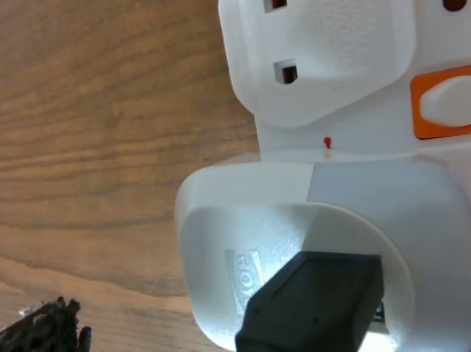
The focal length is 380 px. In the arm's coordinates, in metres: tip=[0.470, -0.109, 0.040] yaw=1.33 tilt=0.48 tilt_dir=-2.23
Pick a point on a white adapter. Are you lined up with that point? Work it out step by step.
White adapter: pixel (374, 61)
Going straight down, the gripper lands at: (246, 321)
Error right in the picture ~ 0.022 m
Error up in the picture ~ 0.064 m
Picture right, in the arm's axes = (cos(yaw), sin(yaw)) = (cos(1.33), sin(1.33)) = (0.238, 0.971)
Picture up, in the arm's axes = (-sin(yaw), cos(yaw)) = (-0.971, 0.238)
Move = error right * picture right + error up * picture up = 0.022 * (0.238, 0.971) + 0.064 * (-0.971, 0.238) = (-0.057, 0.037) m
Target = tip + move = (0.470, -0.109) + (-0.057, 0.037) = (0.413, -0.072) m
Length of the move = sqrt((-0.057)**2 + 0.037**2) = 0.068 m
Lined up (within 0.02 m)? 0.068 >= 0.02, so no
